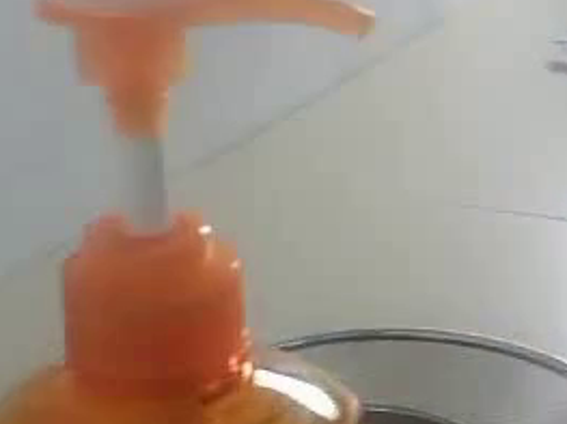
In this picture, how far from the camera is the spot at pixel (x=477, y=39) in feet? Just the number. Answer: 4.8
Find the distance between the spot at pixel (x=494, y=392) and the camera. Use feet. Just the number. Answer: 1.6
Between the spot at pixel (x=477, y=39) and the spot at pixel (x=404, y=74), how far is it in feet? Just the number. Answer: 0.7
